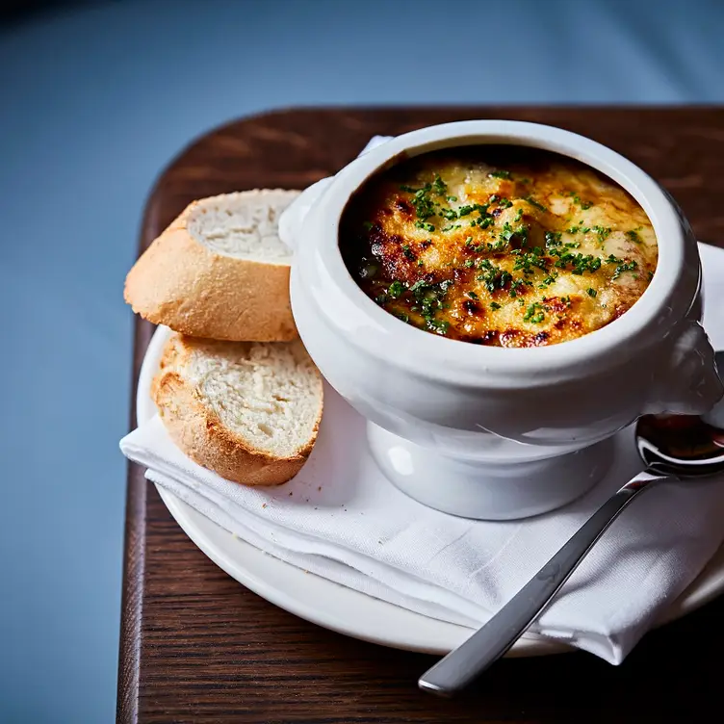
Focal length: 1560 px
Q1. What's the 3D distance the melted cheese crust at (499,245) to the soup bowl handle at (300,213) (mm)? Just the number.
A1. 72

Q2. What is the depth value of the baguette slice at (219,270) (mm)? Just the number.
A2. 544

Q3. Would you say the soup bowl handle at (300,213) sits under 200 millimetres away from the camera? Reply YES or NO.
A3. NO.

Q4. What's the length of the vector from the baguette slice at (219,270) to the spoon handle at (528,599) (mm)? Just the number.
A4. 161

